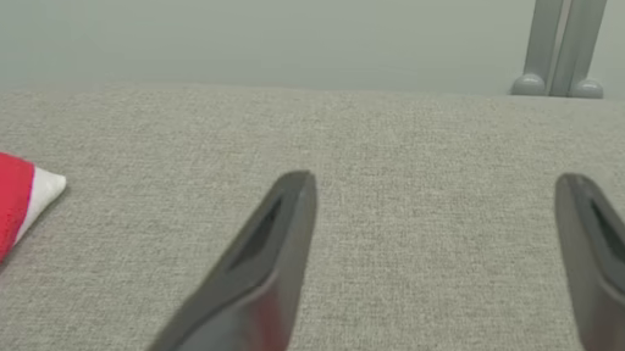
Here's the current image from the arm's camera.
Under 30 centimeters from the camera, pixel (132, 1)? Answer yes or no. no
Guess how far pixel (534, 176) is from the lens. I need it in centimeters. 29 centimeters
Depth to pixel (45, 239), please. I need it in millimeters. 276 millimeters
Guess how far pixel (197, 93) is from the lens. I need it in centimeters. 39 centimeters
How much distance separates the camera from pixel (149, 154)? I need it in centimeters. 33 centimeters
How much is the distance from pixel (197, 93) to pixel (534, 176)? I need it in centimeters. 21 centimeters
